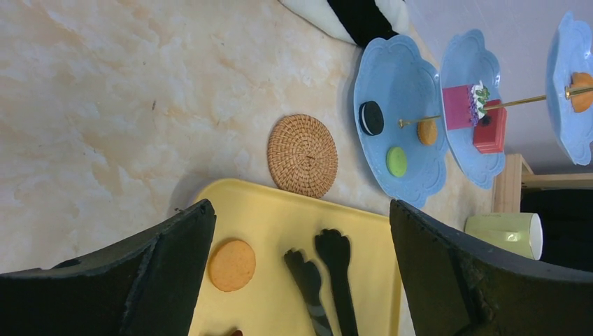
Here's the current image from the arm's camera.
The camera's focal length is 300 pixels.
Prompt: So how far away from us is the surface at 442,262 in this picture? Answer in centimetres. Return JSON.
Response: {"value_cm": 9.3}

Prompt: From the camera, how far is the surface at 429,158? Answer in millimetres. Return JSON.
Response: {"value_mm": 506}

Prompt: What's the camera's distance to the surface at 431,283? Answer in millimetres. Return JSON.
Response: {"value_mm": 101}

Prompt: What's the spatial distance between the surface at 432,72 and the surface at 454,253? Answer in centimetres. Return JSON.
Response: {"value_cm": 50.7}

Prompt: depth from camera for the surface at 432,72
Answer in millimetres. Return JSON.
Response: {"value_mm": 519}

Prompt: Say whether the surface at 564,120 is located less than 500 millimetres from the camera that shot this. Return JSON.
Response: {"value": true}

